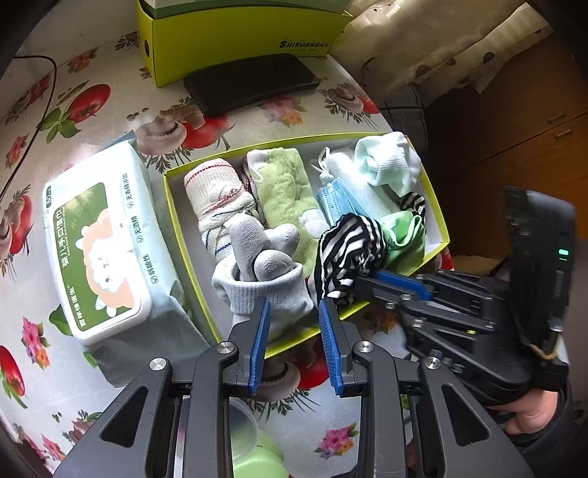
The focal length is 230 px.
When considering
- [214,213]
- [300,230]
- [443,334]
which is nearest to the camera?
[443,334]

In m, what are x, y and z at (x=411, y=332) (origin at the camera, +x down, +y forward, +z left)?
(0.048, 0.107, -0.066)

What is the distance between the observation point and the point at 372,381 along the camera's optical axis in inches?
2.37

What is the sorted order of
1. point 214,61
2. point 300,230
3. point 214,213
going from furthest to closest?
point 214,61, point 300,230, point 214,213

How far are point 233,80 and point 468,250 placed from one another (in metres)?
1.069

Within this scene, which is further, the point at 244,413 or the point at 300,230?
the point at 300,230

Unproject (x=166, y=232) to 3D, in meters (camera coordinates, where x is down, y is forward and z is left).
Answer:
(-0.012, 0.166, 0.104)

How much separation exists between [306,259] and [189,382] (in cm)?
12.0

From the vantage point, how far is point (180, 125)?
184 mm

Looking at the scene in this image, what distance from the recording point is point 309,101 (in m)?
0.243

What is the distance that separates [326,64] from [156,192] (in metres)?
0.318

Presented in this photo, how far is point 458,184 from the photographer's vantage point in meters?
0.725

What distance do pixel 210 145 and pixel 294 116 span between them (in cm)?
10.5

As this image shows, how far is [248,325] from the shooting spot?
0.096 m

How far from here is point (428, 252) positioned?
9.95 inches

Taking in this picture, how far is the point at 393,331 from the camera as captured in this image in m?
0.232

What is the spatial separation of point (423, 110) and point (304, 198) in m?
0.842

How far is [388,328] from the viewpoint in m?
0.229

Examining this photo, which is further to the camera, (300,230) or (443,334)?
(300,230)

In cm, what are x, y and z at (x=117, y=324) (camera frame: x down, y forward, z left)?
(4.2, 9.0, 9.6)

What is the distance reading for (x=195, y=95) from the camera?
184mm

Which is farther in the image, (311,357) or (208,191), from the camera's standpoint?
(311,357)

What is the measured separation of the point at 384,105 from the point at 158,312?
0.660m
